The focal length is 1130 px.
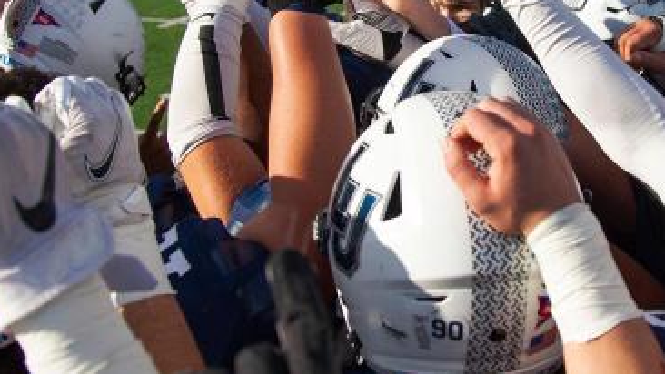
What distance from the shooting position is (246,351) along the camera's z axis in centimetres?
132

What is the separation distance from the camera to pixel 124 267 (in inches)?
84.1

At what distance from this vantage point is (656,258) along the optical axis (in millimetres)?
2945

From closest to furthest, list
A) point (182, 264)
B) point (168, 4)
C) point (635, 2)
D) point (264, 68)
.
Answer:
1. point (182, 264)
2. point (264, 68)
3. point (635, 2)
4. point (168, 4)

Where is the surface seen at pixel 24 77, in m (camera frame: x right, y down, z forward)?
(-0.72, -0.26, 2.75)

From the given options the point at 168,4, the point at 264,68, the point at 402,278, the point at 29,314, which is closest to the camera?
the point at 29,314

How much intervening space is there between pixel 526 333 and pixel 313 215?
2.43ft

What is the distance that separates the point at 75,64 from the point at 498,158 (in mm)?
2557

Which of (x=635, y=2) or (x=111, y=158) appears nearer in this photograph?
(x=111, y=158)

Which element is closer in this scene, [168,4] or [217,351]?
[217,351]

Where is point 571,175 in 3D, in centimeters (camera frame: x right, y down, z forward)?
(40, -2, 184)

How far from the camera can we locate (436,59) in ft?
10.0

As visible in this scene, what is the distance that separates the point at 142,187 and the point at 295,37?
0.60 metres

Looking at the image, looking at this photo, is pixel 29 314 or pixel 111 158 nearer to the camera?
pixel 29 314

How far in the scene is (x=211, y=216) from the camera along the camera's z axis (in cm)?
295

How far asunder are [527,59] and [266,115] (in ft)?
3.00

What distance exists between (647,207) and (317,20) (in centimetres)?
103

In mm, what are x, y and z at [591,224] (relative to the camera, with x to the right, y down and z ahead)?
(419, 61, 1797)

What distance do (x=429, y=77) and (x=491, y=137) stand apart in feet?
4.04

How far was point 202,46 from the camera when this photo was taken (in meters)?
3.23

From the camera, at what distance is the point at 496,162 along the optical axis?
5.92ft

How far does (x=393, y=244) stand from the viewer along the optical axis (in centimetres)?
209

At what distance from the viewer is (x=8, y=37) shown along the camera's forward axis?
4.06 meters
